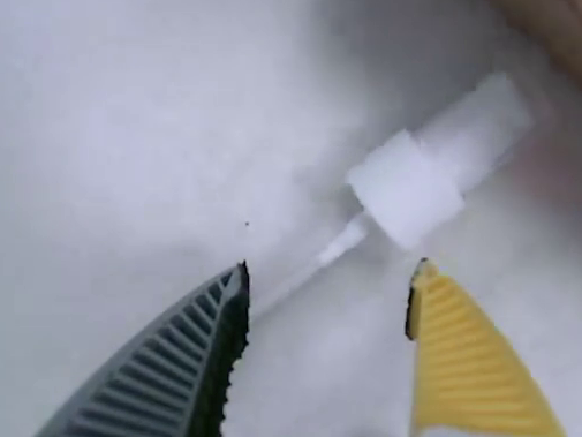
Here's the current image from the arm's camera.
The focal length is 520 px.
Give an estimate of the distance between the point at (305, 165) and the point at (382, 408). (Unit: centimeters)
approx. 7.5 centimeters
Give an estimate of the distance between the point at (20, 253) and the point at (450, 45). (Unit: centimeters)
approx. 12.8 centimeters
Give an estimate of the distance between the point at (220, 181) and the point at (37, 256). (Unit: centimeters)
approx. 5.9 centimeters
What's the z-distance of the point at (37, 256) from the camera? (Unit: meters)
approx. 0.150 meters
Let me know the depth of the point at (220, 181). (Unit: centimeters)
approx. 13.6 centimeters
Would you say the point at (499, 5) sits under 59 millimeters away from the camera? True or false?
false
